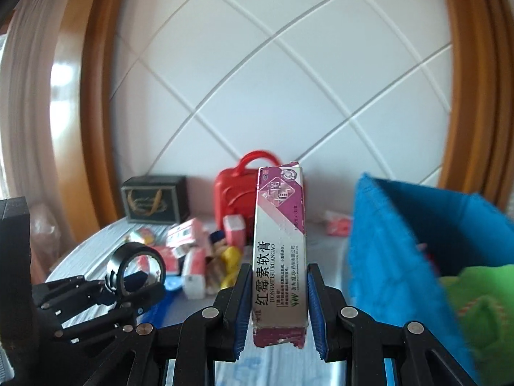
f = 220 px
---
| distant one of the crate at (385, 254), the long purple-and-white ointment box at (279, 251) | The crate |
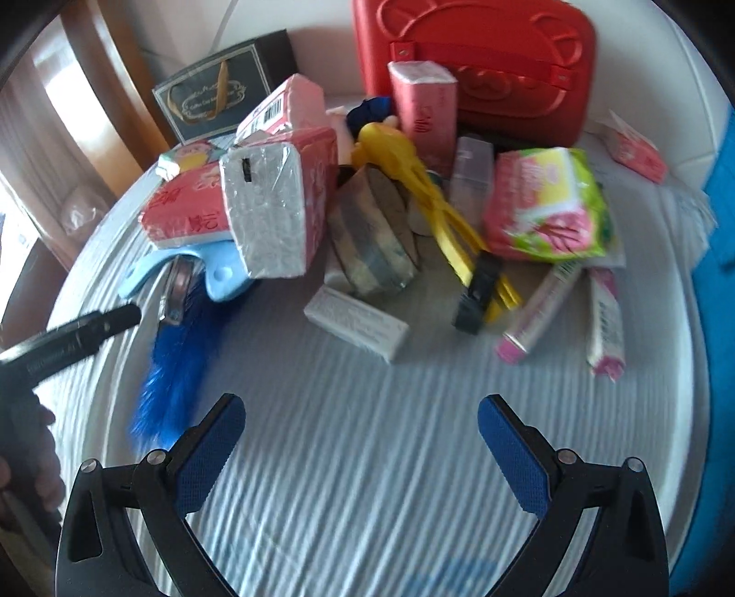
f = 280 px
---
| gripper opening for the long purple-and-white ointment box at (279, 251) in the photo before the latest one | 27 millimeters |
